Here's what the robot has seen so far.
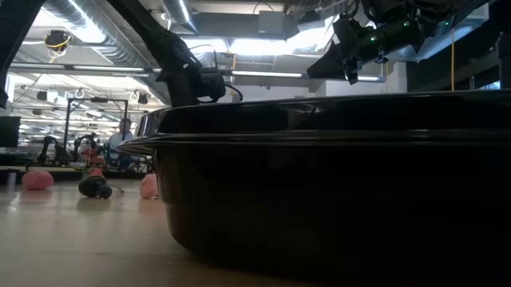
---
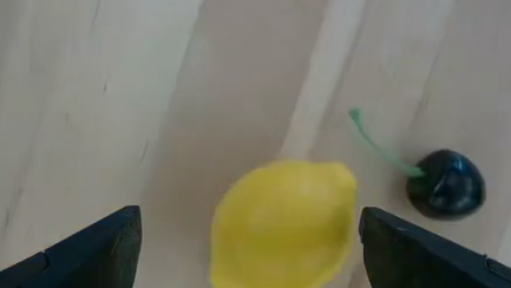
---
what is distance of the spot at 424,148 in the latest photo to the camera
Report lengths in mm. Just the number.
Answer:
155
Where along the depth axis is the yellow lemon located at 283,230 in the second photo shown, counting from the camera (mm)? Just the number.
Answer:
119
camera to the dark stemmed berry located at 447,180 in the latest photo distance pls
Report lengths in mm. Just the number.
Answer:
146
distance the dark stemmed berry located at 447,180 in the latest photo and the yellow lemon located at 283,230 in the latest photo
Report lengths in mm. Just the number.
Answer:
68
